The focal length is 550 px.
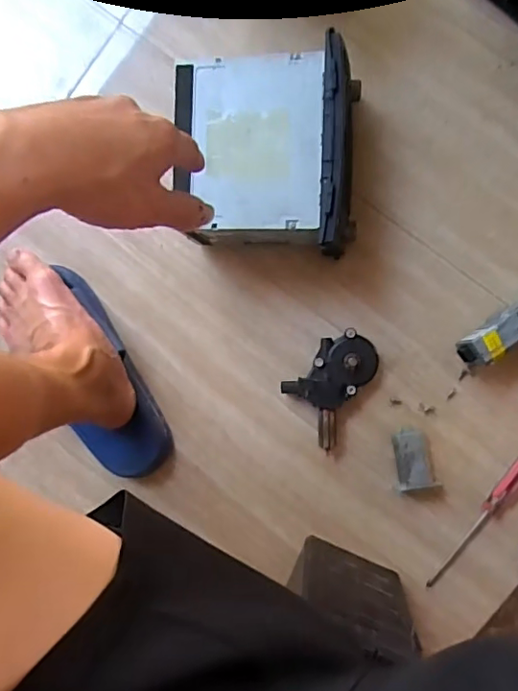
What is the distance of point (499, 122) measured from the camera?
62.5 cm

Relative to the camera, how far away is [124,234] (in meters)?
0.677

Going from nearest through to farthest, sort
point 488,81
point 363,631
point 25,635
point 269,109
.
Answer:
point 25,635 → point 363,631 → point 269,109 → point 488,81

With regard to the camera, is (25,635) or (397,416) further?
(397,416)

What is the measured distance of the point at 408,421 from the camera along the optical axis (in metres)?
0.647

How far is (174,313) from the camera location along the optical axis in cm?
67.4

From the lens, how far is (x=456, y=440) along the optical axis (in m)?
0.648

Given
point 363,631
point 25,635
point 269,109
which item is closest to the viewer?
point 25,635

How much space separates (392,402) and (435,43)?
0.419m

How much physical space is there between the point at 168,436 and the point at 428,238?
0.392m

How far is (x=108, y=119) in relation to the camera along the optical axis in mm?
291

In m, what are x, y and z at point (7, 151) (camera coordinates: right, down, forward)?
(-0.110, -0.085, 0.240)

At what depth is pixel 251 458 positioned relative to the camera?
67.1 centimetres

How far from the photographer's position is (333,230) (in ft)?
1.767

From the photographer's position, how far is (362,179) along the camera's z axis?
0.634m

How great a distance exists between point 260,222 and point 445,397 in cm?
30.0

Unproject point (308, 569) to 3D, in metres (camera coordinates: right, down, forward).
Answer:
(0.052, 0.237, 0.579)

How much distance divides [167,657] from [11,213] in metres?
0.275

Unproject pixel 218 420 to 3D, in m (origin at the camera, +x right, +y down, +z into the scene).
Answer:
(-0.051, 0.093, 0.678)

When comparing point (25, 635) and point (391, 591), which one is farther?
point (391, 591)

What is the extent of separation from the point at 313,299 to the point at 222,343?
0.124 metres

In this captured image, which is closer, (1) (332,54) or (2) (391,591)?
(1) (332,54)

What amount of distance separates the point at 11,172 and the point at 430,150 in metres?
0.520
